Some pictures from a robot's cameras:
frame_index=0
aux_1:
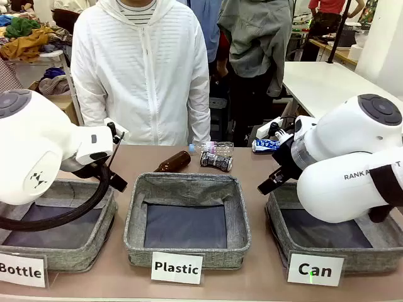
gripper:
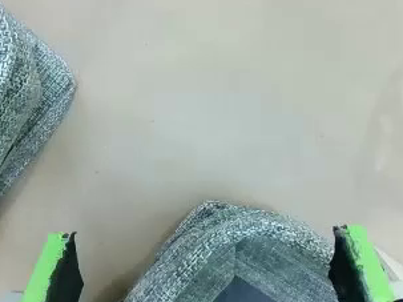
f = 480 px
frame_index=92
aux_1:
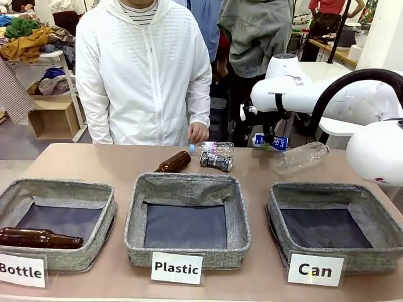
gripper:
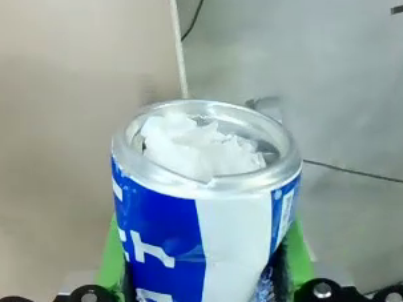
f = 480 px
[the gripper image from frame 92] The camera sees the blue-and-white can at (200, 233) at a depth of 11cm.
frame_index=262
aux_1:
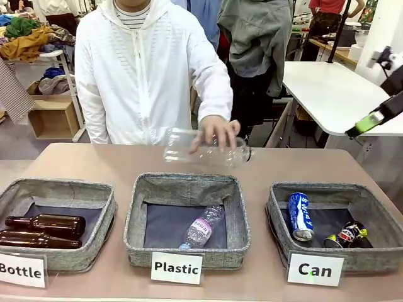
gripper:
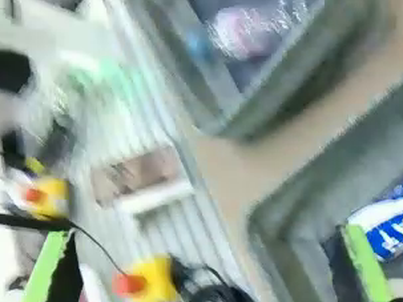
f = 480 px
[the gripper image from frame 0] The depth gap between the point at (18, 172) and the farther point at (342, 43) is 4cm.
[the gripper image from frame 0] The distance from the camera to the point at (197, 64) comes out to 27cm.
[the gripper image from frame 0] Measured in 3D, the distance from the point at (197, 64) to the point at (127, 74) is 4cm.
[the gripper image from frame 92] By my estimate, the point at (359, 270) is 147cm from the camera.
